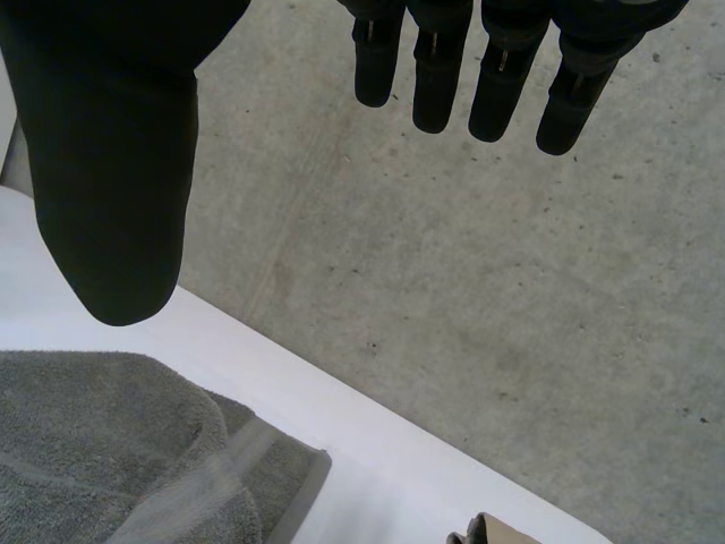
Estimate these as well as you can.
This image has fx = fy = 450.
In this photo, of the point at column 18, row 144 and the grey towel at column 113, row 453, the more distant one is the point at column 18, row 144.
In this image, the depth of the point at column 588, row 481 is roughly 625 mm.
The image puts the point at column 92, row 442 at a depth of 367 mm.
